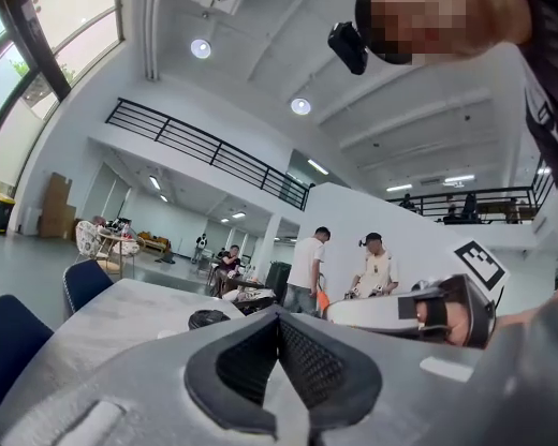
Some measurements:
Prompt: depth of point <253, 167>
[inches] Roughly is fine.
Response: Depth: 178 inches.

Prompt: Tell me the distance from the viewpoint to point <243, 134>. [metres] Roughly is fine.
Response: Close to 4.34 metres.

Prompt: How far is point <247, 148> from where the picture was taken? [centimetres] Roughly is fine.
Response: About 440 centimetres.

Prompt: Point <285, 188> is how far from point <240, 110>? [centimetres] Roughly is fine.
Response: Roughly 274 centimetres in a straight line.

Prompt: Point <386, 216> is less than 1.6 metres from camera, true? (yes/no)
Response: no

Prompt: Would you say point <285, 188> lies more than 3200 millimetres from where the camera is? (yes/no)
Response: yes

